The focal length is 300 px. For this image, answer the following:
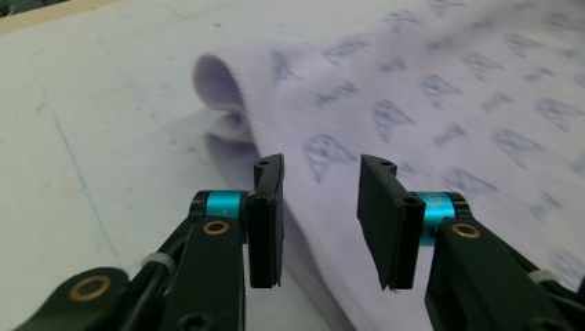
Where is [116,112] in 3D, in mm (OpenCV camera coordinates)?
(-119, -36, 201)

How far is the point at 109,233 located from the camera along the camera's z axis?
15.1cm

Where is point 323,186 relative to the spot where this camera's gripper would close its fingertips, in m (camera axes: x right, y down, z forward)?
(0.007, 0.004, 0.051)

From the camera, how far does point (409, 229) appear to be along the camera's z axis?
0.07m

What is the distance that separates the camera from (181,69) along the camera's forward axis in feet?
0.75

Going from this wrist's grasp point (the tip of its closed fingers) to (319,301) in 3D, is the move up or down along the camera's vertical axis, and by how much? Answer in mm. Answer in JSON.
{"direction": "down", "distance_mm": 54}

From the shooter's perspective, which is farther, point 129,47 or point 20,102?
point 129,47

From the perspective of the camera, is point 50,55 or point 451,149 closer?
point 451,149

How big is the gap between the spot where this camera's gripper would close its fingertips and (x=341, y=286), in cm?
5.4

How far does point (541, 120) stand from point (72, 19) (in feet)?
1.28

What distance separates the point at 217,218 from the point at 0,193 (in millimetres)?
168

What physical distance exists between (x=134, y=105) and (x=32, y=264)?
0.360 feet

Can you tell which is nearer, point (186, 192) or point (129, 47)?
point (186, 192)

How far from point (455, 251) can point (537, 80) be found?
0.24 m

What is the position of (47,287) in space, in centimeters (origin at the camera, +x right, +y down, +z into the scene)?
(-11.1, 5.5, 13.5)

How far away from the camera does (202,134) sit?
191 mm

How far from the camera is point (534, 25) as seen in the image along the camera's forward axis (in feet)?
0.91

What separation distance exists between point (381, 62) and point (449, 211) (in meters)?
0.18

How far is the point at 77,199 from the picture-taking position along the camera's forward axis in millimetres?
162

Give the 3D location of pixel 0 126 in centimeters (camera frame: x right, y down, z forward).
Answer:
(-18.8, -2.5, 19.2)

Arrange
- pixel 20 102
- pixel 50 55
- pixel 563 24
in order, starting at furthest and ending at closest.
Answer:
pixel 563 24 > pixel 50 55 > pixel 20 102

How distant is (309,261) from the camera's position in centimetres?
14.1

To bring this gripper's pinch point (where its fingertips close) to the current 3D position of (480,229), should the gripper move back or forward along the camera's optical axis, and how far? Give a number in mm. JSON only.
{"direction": "back", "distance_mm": 44}

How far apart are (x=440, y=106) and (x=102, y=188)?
0.729 ft

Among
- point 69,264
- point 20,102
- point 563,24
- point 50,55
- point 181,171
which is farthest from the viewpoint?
point 563,24

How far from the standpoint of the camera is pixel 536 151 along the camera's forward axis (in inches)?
7.44

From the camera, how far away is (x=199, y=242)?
2.55 inches
